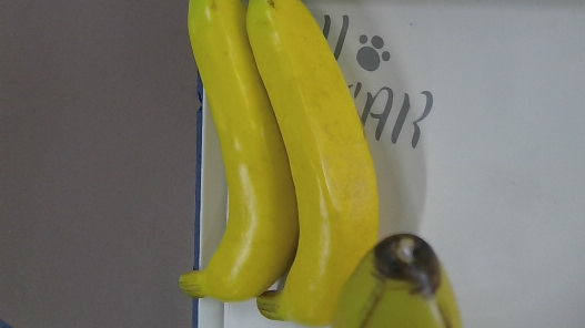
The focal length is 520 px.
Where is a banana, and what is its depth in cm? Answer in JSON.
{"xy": [334, 175], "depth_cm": 24.8}
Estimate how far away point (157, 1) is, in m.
0.358
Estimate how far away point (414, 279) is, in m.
0.143
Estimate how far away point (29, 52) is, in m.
0.452
